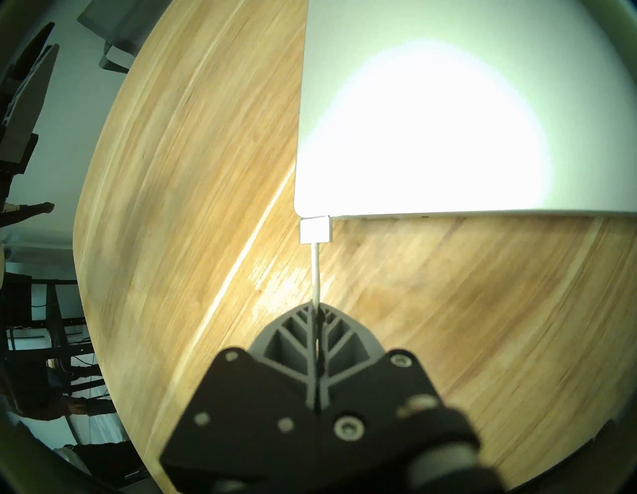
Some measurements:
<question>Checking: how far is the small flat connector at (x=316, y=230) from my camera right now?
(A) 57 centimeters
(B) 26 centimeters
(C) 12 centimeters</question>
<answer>(C)</answer>
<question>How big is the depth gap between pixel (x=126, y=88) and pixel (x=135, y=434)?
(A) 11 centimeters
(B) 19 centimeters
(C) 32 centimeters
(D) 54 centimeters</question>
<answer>(A)</answer>
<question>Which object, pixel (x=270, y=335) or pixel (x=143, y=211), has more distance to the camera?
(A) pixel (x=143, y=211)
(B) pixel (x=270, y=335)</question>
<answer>(A)</answer>
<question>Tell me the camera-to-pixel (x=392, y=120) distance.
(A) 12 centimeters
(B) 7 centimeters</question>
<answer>(A)</answer>
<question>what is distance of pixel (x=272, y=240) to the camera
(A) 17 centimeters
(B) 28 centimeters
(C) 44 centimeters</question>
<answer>(A)</answer>
